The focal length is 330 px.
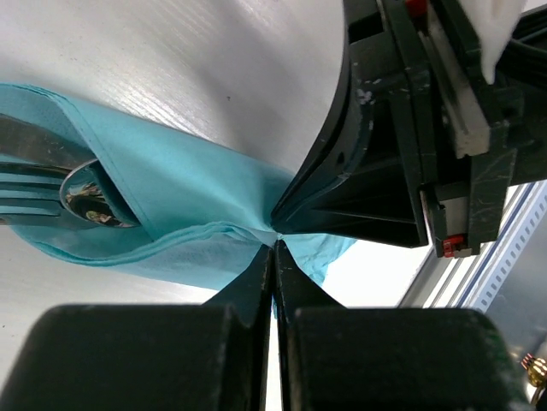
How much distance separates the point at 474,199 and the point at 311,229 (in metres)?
0.081

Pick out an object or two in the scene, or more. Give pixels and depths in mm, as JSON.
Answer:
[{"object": "spoon bowl", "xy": [92, 201], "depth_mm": 149}, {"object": "napkin", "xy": [179, 184], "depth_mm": 168}, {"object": "fork", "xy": [29, 184], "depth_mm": 137}]

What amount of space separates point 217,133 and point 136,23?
5.8 centimetres

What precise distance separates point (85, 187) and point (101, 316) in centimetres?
13.3

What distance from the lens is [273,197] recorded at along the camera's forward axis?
0.658 ft

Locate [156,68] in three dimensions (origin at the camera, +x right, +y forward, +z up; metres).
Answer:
(-0.052, 0.148, 0.063)

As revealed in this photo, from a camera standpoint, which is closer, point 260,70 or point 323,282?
point 260,70

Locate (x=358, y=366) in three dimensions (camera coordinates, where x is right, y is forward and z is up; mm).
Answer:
(8, 30, -14)

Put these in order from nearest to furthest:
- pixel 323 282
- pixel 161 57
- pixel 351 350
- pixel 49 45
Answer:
pixel 351 350 → pixel 49 45 → pixel 161 57 → pixel 323 282

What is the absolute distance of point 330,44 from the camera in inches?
7.35

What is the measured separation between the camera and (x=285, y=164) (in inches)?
7.75

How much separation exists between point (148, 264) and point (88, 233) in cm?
3.3

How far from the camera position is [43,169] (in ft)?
0.454

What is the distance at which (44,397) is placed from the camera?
2.8 cm

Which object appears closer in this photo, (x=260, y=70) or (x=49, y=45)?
(x=49, y=45)

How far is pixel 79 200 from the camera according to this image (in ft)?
0.479

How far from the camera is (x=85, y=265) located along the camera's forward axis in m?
0.150

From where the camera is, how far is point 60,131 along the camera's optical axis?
0.458 feet
